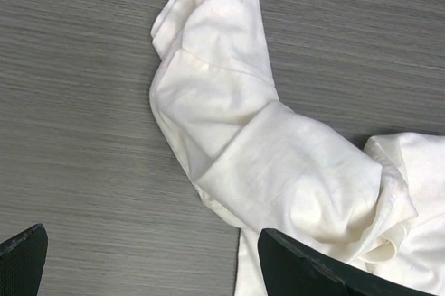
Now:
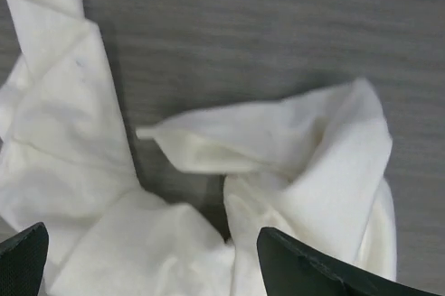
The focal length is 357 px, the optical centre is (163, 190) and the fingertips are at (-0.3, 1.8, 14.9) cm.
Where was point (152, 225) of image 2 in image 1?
[297, 127]
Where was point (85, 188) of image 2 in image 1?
[240, 92]
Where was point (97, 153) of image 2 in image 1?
[249, 64]
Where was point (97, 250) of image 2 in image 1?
[250, 143]
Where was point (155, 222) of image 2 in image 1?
[300, 126]
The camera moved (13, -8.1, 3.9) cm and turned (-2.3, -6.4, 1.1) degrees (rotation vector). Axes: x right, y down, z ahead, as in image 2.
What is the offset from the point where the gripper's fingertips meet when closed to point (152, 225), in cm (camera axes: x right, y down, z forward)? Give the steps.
Match in image 1: (297, 127)
Lens distortion: small
With the camera's turn undone = (297, 127) rotated by (2.3, 6.4, -1.1) degrees = (345, 105)
Parallax in x = 345 - 152 = 193 px
Pixels from centre = 345 - 163 = 182 px
Depth = (focal length * move right - pixels from centre * move ahead) / parallax = (357 * 13 - 182 * 3.9) / 193 = (4641 - 709.8) / 193 = 3931.2 / 193 = 20.4 cm
Right of the camera = (x - centre x) * depth / focal length = (152 - 163) * 20.4 / 357 = -0.6 cm
Down from the camera = (y - centre y) * depth / focal length = (225 - 190) * 20.4 / 357 = 2.0 cm
From the fingertips = (right, down, depth) - fingertips = (-0.6, 2.0, 20.4) - (-0.3, 1.8, 14.9) = (-0.3, 0.2, 5.5) cm
Between the fingers? no
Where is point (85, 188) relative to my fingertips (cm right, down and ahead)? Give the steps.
Match in image 1: (240, 92)
Lens distortion: small
With the camera's turn undone = (240, 92) rotated by (2.3, 6.4, -1.1) degrees = (282, 71)
Parallax in x = 282 - 85 = 197 px
Pixels from centre = 282 - 163 = 119 px
Depth = (focal length * move right - pixels from centre * move ahead) / parallax = (357 * 13 - 119 * 3.9) / 197 = (4641 - 464.1) / 197 = 4176.9 / 197 = 21.2 cm
Right of the camera = (x - centre x) * depth / focal length = (85 - 163) * 21.2 / 357 = -4.6 cm
Down from the camera = (y - centre y) * depth / focal length = (188 - 190) * 21.2 / 357 = -0.1 cm
From the fingertips = (right, down, depth) - fingertips = (-4.6, -0.1, 21.2) - (-0.3, 1.8, 14.9) = (-4.3, -1.9, 6.3) cm
Between the fingers? no
